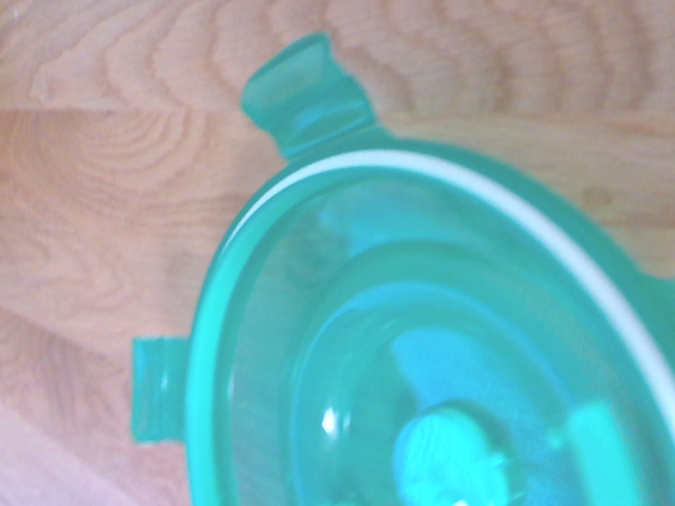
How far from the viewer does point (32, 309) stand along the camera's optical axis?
307 mm

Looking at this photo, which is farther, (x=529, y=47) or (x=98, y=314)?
(x=98, y=314)

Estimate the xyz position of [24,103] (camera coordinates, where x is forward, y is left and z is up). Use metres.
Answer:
(0.297, 0.129, 0.061)

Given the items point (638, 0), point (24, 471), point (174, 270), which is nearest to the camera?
point (638, 0)

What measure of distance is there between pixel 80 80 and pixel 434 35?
0.16 m

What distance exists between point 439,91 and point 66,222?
0.18 m

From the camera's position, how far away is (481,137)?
15.4cm

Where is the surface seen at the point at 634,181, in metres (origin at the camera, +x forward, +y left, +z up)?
(0.134, -0.054, 0.013)

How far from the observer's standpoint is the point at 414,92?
0.17 m

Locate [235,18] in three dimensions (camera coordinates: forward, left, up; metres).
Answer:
(0.205, 0.029, 0.066)

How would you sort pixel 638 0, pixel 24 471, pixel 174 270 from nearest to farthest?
pixel 638 0
pixel 174 270
pixel 24 471

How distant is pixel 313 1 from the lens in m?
0.18

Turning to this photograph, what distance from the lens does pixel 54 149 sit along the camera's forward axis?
0.931 feet

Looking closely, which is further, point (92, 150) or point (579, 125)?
point (92, 150)

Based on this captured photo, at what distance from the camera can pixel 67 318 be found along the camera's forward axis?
28.7cm

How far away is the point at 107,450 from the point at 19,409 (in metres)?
0.08

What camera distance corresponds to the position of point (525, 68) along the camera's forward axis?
14.6cm

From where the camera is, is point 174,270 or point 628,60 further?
point 174,270

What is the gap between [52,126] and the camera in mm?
283

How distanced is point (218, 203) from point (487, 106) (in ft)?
0.31

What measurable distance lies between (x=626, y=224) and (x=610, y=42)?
0.03 meters

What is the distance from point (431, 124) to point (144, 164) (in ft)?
0.38

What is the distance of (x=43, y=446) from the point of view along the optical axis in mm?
310
